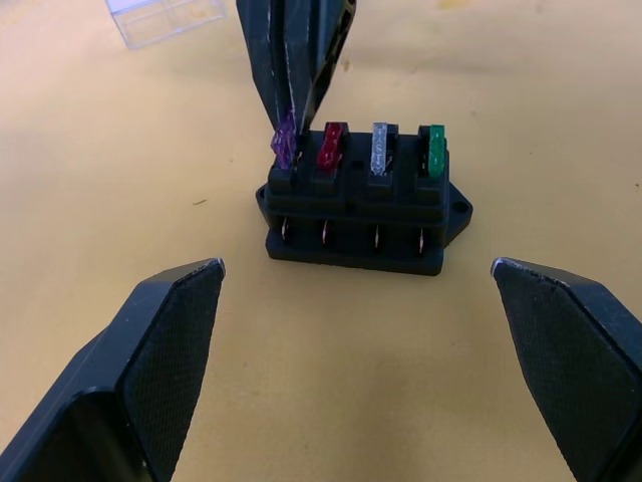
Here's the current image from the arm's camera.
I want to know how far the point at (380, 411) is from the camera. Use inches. approximately 4.6 inches
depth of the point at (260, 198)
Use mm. approximately 159 millimetres
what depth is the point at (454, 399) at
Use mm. approximately 115 millimetres
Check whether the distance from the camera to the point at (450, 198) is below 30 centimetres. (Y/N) Y
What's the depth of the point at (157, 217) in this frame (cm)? approximately 17.1 centimetres
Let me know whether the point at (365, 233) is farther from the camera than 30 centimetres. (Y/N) N
